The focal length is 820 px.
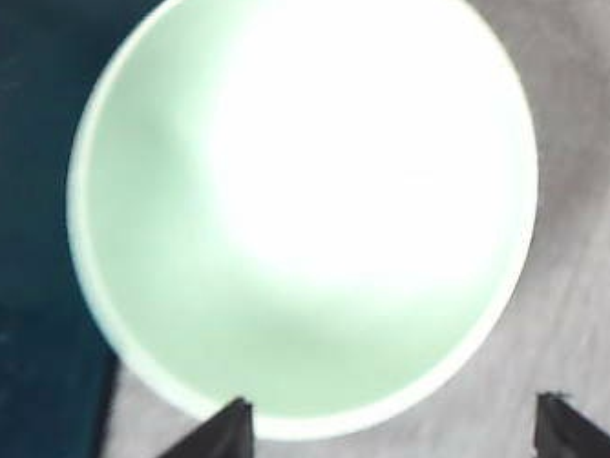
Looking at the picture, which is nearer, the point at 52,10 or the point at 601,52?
the point at 601,52

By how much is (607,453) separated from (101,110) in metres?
0.19

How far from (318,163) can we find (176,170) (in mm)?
48

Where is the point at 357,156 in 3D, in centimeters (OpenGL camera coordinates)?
(1.8, 2.5, -28.4)

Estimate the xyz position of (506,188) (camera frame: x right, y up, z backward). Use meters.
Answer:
(0.056, 0.011, -0.224)

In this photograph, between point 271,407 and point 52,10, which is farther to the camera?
point 52,10

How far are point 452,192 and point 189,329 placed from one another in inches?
3.73

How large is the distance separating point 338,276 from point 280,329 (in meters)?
0.03

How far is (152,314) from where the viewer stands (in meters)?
0.26

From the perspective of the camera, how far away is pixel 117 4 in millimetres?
312

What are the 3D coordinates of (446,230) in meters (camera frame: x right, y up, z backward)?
(0.045, -0.001, -0.261)

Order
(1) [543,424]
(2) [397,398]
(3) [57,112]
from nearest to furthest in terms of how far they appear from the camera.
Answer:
1. (1) [543,424]
2. (2) [397,398]
3. (3) [57,112]

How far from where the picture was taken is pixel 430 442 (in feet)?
0.88

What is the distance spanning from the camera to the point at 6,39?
32.6 centimetres

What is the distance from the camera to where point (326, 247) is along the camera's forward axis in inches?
11.27

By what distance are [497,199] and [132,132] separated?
114 millimetres

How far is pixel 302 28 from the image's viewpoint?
0.878 ft

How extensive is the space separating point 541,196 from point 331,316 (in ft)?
0.26

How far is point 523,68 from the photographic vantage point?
0.874 ft

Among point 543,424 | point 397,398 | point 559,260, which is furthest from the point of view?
point 559,260

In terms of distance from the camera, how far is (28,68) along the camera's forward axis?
1.056 feet

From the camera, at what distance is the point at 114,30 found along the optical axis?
31.2cm

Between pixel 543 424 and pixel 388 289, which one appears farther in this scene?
pixel 388 289
